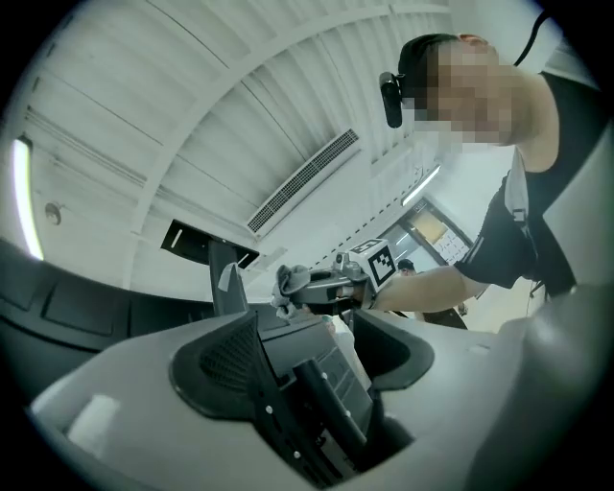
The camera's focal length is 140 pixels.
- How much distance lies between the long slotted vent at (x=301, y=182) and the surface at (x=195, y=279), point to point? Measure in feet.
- roughly 6.4ft
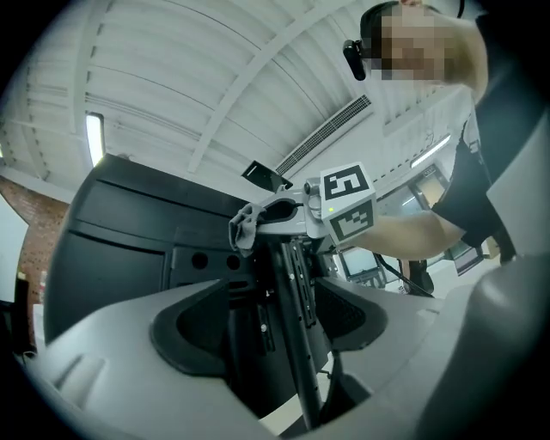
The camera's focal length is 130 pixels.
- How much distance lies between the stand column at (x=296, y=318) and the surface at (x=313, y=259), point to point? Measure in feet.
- roughly 0.8ft
